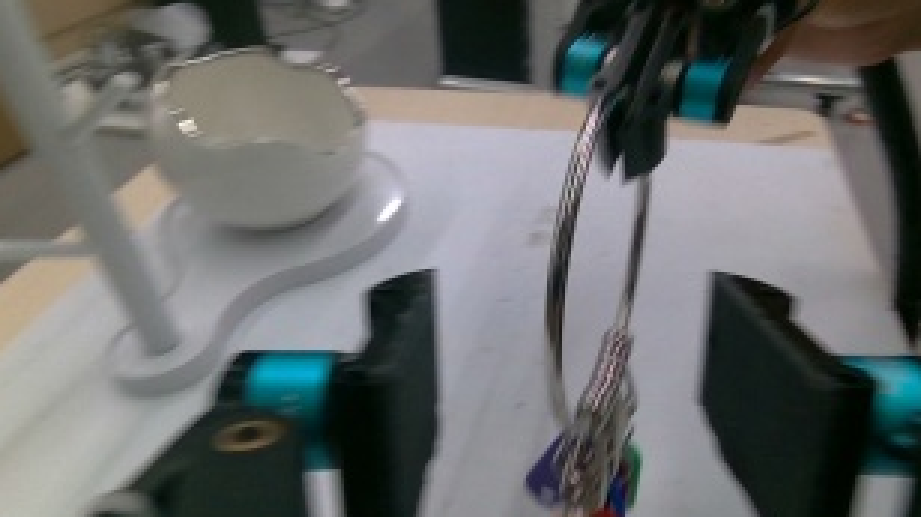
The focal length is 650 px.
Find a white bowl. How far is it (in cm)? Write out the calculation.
Location: (228, 156)
Edge pixels: (153, 138), (363, 138)
Apparent size = 363 - 153 = 210 px
Physical size ≈ 12.0 cm
Distance from the camera = focal length × physical size / apparent size = 650 × 12.0 / 210 = 37.1 cm
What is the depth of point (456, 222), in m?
0.455
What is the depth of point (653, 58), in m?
0.171
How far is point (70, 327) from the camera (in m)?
0.384
